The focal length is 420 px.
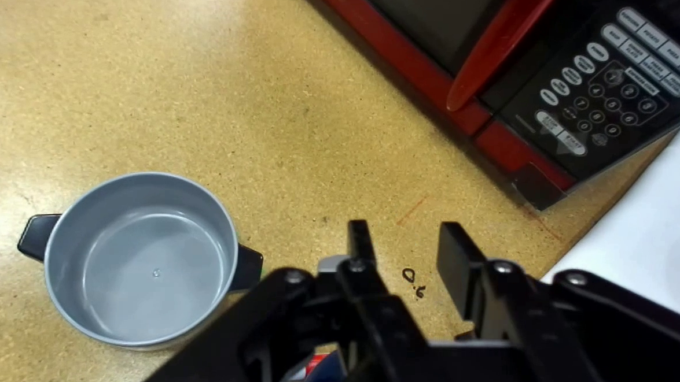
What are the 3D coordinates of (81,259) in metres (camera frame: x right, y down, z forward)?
(-0.187, 0.050, 0.302)

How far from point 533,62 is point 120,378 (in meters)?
0.408

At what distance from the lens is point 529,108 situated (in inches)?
15.69

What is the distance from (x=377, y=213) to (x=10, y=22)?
0.388 meters

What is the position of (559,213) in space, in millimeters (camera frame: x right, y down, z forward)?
(237, 24, 462)

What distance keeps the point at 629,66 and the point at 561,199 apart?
0.483ft

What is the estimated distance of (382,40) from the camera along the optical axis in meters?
0.483

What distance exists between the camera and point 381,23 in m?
0.471

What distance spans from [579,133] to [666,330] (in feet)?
1.059

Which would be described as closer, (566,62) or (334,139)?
(566,62)

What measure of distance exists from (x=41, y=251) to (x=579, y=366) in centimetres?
31.7

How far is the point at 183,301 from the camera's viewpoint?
12.78 inches

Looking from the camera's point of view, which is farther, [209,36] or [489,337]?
[209,36]

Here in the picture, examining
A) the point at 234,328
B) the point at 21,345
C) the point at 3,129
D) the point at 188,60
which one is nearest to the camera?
the point at 234,328

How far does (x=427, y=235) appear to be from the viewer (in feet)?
1.338

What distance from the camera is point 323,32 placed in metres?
0.490

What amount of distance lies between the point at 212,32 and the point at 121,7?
9.2 centimetres

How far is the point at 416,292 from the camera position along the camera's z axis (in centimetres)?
37.9

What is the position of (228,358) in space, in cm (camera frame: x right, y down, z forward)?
(-2.3, 3.5, 8.7)

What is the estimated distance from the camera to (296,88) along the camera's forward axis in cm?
44.5

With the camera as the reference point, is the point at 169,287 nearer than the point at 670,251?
Yes

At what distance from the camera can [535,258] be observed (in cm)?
42.8

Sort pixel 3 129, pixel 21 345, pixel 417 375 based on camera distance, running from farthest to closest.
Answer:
pixel 3 129 > pixel 21 345 > pixel 417 375
